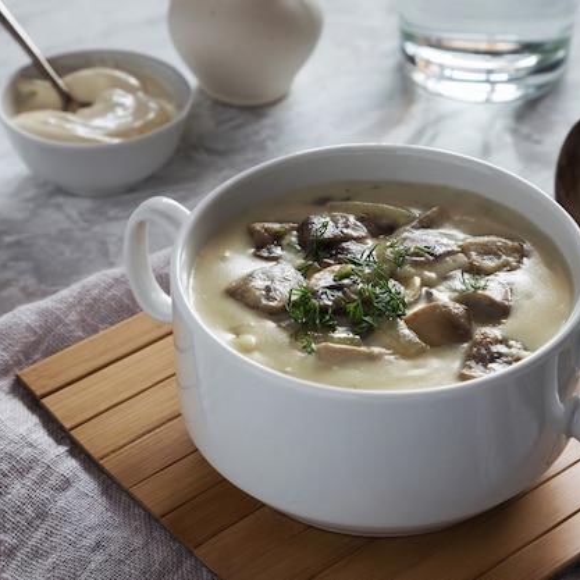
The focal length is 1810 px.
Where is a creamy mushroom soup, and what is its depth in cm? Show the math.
Position in the image: (381, 285)
Edge pixels: (192, 280), (568, 288)
Size in the image = √((568 - 192)² + (288 - 280)²) = 376 px
Real size ≈ 11.4 cm
Distance from the camera = focal length × real size / size in the image = 1810 × 11.4 / 376 = 54.9 cm
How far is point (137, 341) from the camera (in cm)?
61.2
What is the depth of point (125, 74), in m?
0.773
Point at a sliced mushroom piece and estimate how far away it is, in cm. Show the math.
Position in the image: (267, 287)
Edge pixels: (230, 295), (305, 278)
Size in the image = √((305 - 230)² + (295 - 278)²) = 77 px
Real size ≈ 2.3 cm
Distance from the camera = focal length × real size / size in the image = 1810 × 2.3 / 77 = 54.1 cm
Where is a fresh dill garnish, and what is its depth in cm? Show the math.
Position in the image: (356, 309)
Edge pixels: (294, 331), (406, 252)
Size in the image = √((406 - 294)² + (331 - 252)²) = 137 px
Real size ≈ 4.1 cm
Distance from the camera = focal length × real size / size in the image = 1810 × 4.1 / 137 = 54.2 cm
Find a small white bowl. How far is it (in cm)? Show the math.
Position in the image: (99, 156)
Edge pixels: (14, 148), (189, 107)
Size in the image = √((189 - 14)² + (148 - 107)²) = 180 px
Real size ≈ 7.3 cm
Distance from the camera = focal length × real size / size in the image = 1810 × 7.3 / 180 = 73.4 cm
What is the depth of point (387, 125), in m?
0.810
